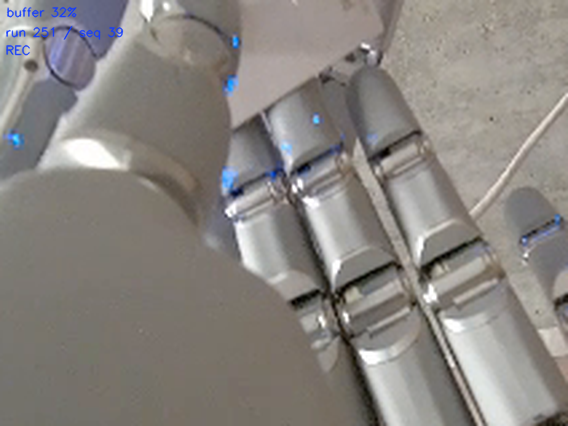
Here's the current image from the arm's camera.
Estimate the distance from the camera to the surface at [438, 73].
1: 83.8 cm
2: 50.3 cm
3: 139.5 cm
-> 1
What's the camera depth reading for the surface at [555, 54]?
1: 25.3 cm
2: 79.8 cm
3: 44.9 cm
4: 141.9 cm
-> 2
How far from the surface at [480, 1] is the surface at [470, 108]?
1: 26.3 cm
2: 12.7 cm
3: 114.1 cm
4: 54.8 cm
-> 2
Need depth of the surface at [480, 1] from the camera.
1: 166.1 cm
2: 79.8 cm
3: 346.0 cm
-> 2
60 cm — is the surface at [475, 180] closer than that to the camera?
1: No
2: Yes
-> 1
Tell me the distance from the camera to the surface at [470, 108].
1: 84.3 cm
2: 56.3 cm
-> 1
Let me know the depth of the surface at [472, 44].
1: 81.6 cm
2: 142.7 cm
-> 1
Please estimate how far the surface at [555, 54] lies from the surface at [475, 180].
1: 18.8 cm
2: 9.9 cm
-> 1
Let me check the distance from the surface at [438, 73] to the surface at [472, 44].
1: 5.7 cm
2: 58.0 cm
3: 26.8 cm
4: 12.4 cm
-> 1
